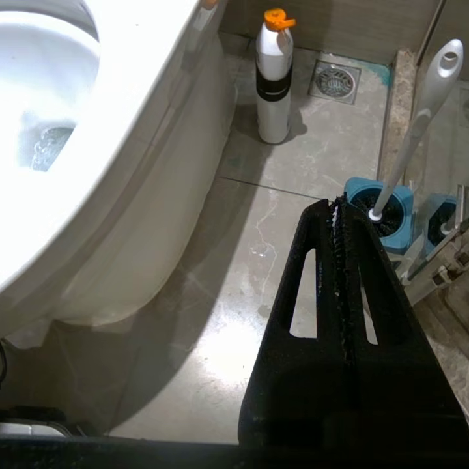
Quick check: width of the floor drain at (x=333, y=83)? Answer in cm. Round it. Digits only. 10
